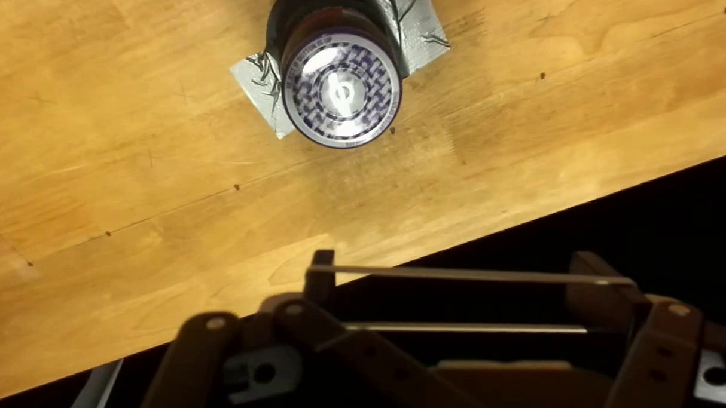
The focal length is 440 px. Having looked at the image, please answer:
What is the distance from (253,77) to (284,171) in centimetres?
8.9

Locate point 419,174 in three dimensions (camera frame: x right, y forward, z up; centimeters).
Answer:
(5.5, 42.6, 2.9)

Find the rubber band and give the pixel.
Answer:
[494, 276]

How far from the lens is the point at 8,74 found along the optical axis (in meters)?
0.35

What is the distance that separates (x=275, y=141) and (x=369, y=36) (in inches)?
7.40

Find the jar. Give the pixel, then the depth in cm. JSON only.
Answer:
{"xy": [342, 92], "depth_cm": 24.0}

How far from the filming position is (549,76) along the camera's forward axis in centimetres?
38.8

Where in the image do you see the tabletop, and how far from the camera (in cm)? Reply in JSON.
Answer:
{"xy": [165, 143], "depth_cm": 38.9}

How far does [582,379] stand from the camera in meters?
0.09

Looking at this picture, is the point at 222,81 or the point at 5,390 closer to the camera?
the point at 222,81

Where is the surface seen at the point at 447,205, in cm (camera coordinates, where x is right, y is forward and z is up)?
(8.7, 44.8, -0.2)

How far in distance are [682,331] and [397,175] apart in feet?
1.08

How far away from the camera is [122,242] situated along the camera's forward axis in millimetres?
436

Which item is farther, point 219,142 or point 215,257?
point 215,257

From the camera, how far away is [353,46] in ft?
0.75

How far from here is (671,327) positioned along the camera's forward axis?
0.10 meters

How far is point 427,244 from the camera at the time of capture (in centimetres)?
47.1

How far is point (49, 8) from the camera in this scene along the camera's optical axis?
329 millimetres

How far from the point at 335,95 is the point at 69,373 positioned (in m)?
0.50

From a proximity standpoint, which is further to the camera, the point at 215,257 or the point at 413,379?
the point at 215,257
